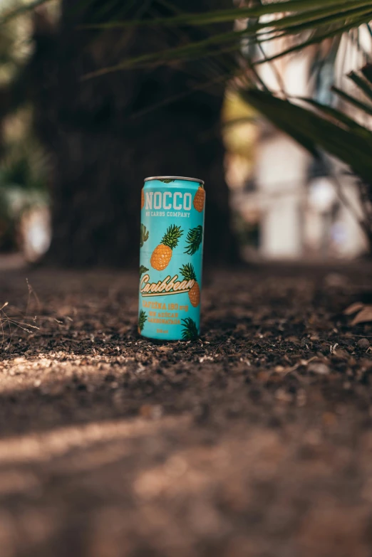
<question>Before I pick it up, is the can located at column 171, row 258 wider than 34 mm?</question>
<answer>yes</answer>
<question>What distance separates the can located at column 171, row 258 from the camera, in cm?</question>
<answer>It's roughly 63.9 cm from the lens.</answer>
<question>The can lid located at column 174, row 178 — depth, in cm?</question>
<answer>It's about 63.0 cm away.</answer>
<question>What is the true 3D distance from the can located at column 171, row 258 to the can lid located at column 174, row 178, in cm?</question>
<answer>It comes to 7.1 cm.</answer>
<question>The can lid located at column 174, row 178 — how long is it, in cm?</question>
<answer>It comes to about 5.1 cm.</answer>
